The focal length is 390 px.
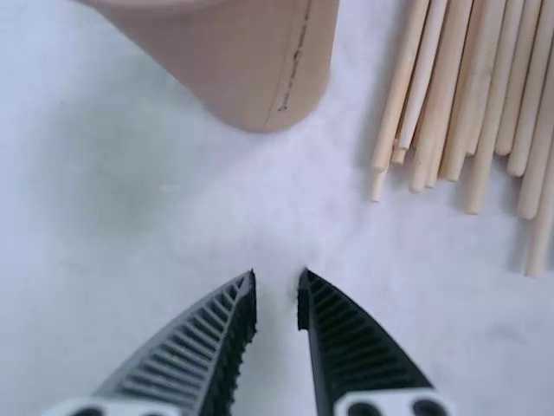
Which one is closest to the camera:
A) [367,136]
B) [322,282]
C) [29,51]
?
[322,282]

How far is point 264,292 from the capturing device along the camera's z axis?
0.148 m

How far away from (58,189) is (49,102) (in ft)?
0.137

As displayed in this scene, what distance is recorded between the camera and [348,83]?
0.156 m

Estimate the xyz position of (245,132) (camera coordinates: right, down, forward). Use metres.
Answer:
(-0.013, -0.031, 0.160)

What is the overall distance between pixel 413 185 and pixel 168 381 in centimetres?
9.8

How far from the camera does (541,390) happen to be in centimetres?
12.8

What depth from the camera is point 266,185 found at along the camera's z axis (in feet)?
0.509

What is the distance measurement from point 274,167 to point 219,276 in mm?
48

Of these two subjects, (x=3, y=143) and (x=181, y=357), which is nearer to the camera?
(x=181, y=357)

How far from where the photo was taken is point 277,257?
0.150 m

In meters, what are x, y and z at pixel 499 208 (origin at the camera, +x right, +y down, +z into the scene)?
(0.078, 0.000, 0.139)

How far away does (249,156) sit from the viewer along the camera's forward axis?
0.158 meters

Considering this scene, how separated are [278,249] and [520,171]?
0.089 meters

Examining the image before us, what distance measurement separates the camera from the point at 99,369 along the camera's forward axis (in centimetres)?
15.5

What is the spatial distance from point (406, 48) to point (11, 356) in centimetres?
19.8

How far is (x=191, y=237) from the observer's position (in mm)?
157

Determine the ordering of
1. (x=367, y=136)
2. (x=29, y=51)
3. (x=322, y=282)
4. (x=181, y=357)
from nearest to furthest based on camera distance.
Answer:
(x=181, y=357) → (x=322, y=282) → (x=367, y=136) → (x=29, y=51)

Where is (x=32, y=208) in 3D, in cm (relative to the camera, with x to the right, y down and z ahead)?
(-10.7, 0.0, 17.1)

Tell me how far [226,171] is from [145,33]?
0.262 ft

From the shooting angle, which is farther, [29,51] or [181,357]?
[29,51]

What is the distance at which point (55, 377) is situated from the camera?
157 millimetres

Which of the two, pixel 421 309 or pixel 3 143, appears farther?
pixel 3 143
